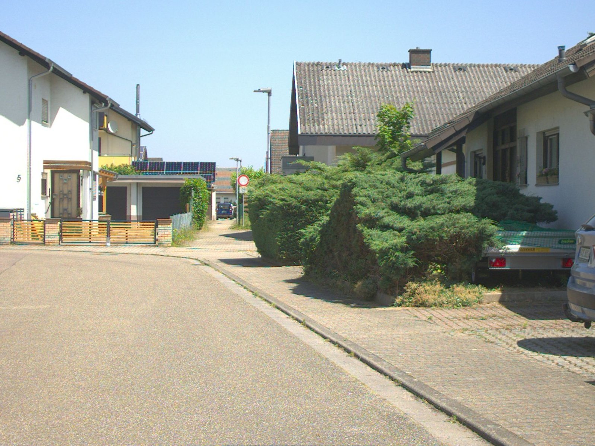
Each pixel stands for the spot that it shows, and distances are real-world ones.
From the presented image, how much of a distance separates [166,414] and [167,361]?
2961mm

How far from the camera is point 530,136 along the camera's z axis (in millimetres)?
25687

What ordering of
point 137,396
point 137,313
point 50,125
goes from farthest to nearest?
point 50,125
point 137,313
point 137,396

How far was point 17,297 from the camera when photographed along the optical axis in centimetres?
1999

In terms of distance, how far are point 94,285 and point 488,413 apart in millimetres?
13896

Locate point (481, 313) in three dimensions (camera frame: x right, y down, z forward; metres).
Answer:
(2.50, 1.22, 17.37)

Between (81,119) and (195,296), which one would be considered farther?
(81,119)

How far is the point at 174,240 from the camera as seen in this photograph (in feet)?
138

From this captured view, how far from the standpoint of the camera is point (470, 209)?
20.7 metres

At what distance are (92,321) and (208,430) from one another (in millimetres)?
7802

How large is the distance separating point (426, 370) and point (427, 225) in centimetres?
798

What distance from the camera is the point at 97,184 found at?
1973 inches

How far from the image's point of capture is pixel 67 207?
50452 millimetres

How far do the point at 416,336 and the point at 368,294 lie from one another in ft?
16.6

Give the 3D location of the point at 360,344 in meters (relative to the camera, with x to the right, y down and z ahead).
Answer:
(0.69, 1.31, 13.84)

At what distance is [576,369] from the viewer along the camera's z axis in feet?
38.1

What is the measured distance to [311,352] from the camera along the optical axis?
43.8 ft

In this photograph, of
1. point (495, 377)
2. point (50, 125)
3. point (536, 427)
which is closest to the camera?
point (536, 427)

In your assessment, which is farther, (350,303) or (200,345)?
(350,303)

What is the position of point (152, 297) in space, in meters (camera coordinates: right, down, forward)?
(-2.31, 1.18, 20.28)

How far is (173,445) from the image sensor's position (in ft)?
26.5

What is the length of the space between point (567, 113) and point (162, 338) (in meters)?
10.9

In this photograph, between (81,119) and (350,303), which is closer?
(350,303)
